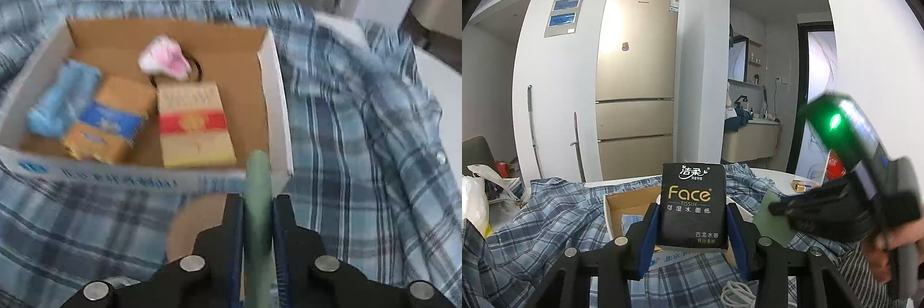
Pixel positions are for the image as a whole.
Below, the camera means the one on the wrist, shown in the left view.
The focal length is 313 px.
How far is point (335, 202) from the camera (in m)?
0.25
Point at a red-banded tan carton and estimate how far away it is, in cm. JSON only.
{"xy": [193, 124], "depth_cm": 25.1}
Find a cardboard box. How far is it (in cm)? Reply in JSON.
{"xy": [277, 109], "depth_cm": 27.0}
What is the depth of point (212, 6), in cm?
41.7
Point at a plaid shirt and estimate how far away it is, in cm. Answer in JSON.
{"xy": [355, 140], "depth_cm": 29.4}
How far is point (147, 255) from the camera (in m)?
0.20
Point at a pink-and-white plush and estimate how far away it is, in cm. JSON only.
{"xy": [166, 55], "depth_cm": 29.6}
